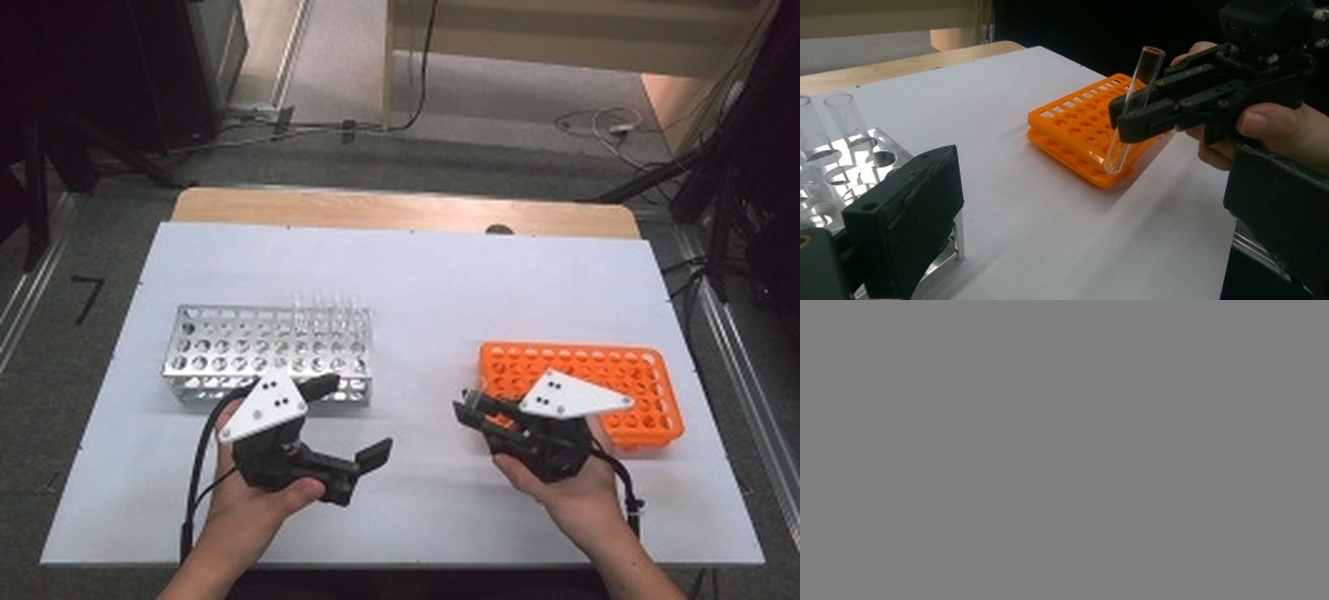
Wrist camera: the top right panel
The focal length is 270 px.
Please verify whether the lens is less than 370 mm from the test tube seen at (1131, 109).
Yes
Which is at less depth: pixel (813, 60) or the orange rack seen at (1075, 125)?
The orange rack seen at (1075, 125)
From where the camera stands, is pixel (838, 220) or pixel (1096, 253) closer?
Pixel (838, 220)
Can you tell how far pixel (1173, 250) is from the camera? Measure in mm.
267 mm
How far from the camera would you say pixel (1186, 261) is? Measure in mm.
259 mm
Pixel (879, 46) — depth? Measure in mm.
1970 mm
